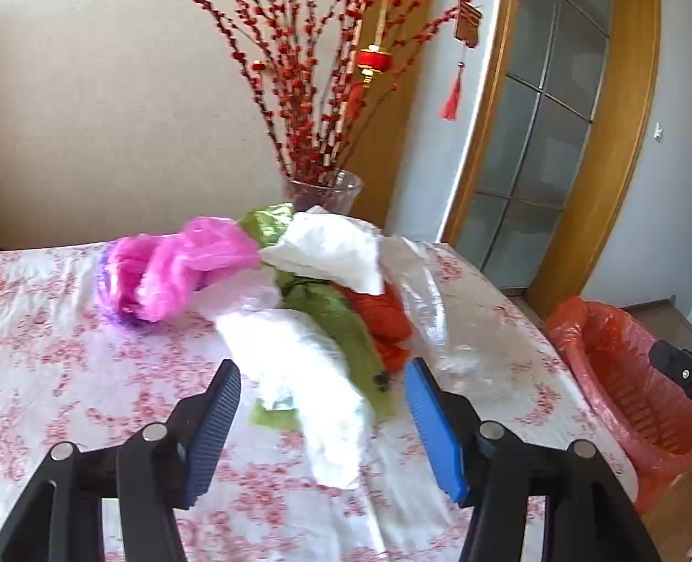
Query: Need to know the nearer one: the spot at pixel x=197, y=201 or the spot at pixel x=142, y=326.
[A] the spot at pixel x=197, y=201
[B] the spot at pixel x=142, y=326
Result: [B]
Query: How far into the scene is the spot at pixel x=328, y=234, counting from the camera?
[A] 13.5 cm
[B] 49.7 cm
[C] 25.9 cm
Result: [C]
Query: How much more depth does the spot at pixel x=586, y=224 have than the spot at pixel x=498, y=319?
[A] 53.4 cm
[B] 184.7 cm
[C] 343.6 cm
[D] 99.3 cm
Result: [D]
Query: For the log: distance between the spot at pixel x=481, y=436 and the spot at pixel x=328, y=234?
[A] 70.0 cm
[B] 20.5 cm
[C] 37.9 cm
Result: [B]
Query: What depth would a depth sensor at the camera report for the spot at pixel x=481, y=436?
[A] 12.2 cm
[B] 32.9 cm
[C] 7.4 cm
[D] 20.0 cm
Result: [C]
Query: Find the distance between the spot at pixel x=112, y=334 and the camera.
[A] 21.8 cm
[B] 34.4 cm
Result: [A]
